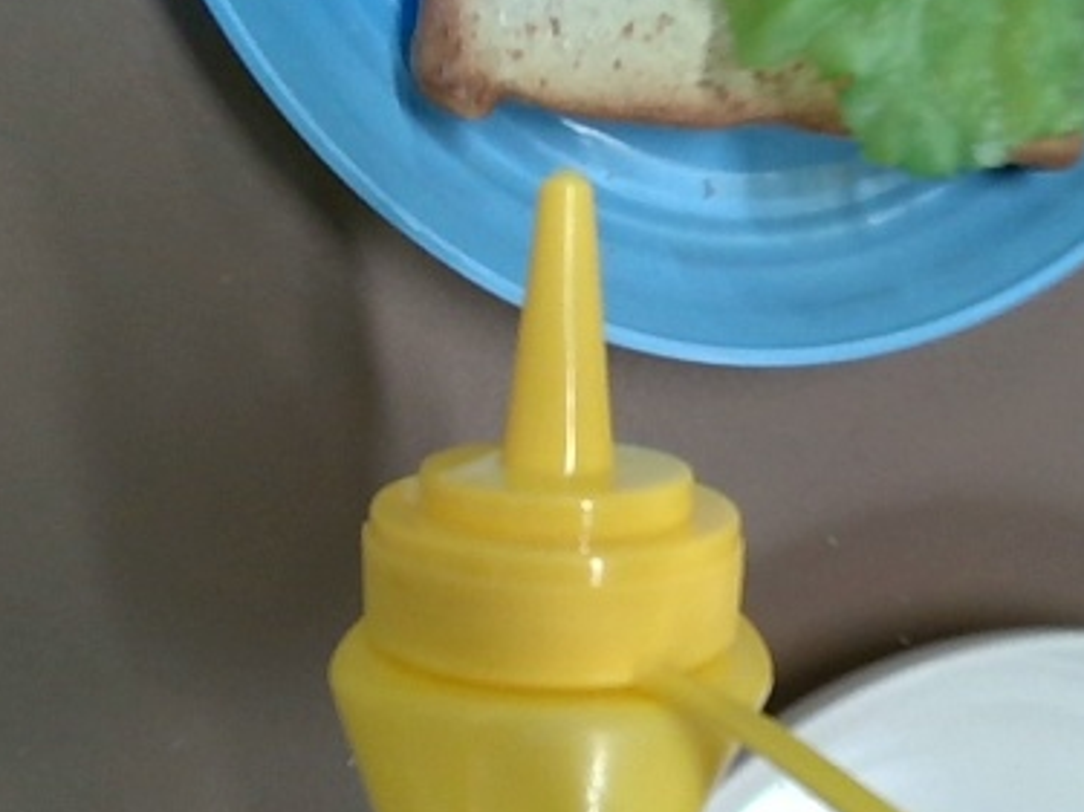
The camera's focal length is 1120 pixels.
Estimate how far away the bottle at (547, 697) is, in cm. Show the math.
Physical size ~ 3.9 cm
Endpoints: (358, 617), (717, 770)
Size in the image = sqrt((717 - 358)**2 + (770 - 617)**2) = 390 px
Distance from the camera = focal length * physical size / size in the image = 1120 * 3.9 / 390 = 11.2 cm
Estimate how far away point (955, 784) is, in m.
0.271
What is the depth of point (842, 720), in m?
0.240
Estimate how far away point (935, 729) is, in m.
0.259
